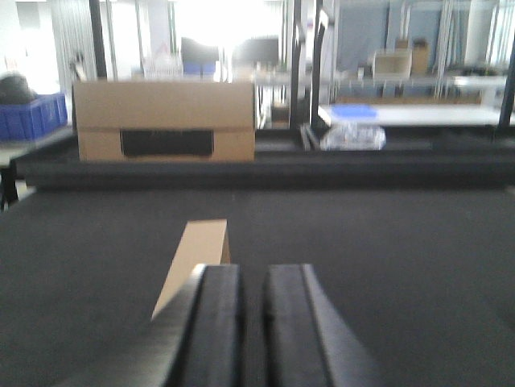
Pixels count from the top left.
- the box located at (174, 120) width: 0.21 m.
- nearer of the blue crate located at (29, 121) and the box located at (174, 120): The box.
- the box located at (174, 120) longest visible dimension: 0.46 m.
- Euclidean the blue crate located at (29, 121)–the box located at (174, 120): 0.90 m.
